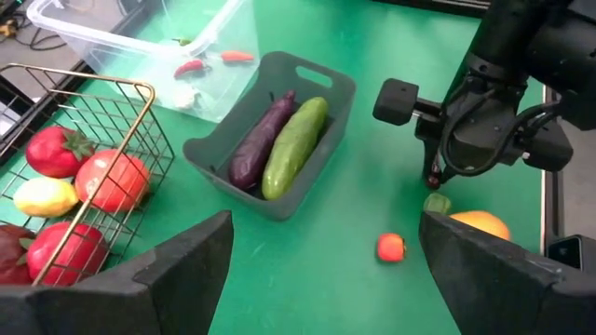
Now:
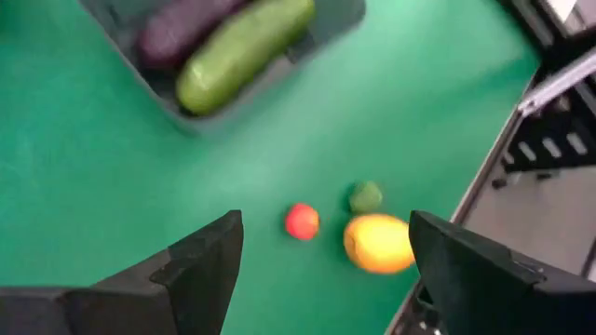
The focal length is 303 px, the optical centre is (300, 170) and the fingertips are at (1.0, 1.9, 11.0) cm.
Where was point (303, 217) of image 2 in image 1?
[388, 242]
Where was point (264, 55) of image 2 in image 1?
[306, 145]
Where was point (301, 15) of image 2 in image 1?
[318, 109]
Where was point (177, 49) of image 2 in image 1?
[252, 169]
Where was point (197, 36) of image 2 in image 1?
[263, 155]
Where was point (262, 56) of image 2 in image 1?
[304, 146]
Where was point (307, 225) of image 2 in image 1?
[394, 246]
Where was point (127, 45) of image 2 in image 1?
[226, 183]
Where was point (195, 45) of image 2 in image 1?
[264, 161]
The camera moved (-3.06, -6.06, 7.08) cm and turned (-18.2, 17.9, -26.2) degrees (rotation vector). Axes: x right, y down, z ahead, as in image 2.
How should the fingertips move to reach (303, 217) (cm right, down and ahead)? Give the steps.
In image 1: (388, 242)
Lens distortion: small
Corrected for the turn = (388, 242) rotated by (18.2, -17.9, 26.2) degrees = (275, 155)
Shift in y = 155 - 217 = -62 px
Pixels from centre = 155 - 170 = -15 px
Depth = (focal length · move down - pixels from centre · move ahead) / shift = (303 · (-6.06) - (-15) · 7.08) / (-62) = (-1836.18 - (-106.2)) / (-62) = -1729.98 / (-62) = 27.9 cm
Right of the camera = (x - centre x) · depth / focal length = (303 - 300) · 27.9 / 303 = 0.3 cm
Down from the camera = (y - centre y) · depth / focal length = (217 - 170) · 27.9 / 303 = 4.3 cm
Offset = (right, down, depth) - fingertips = (0.3, 4.3, 27.9) - (1.0, 1.9, 11.0) = (-0.7, 2.4, 16.9) cm
Would closing now pinch that exact spot? no
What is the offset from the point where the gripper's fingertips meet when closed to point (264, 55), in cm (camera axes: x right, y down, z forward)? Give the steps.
In image 1: (306, 145)
Lens distortion: small
Corrected for the turn = (306, 145) rotated by (18.2, -17.9, 26.2) degrees = (244, 25)
Shift in y = 25 - 55 = -30 px
Pixels from centre = 25 - 170 = -145 px
Depth = (focal length · move down - pixels from centre · move ahead) / shift = (303 · (-6.06) - (-145) · 7.08) / (-30) = (-1836.18 - (-1026.6)) / (-30) = -809.58 / (-30) = 27.0 cm
Right of the camera = (x - centre x) · depth / focal length = (264 - 300) · 27.0 / 303 = -3.2 cm
Down from the camera = (y - centre y) · depth / focal length = (55 - 170) · 27.0 / 303 = -10.2 cm
Offset = (right, down, depth) - fingertips = (-3.2, -10.2, 27.0) - (1.0, 1.9, 11.0) = (-4.2, -12.1, 16.0) cm
Would closing now pinch that exact spot? no
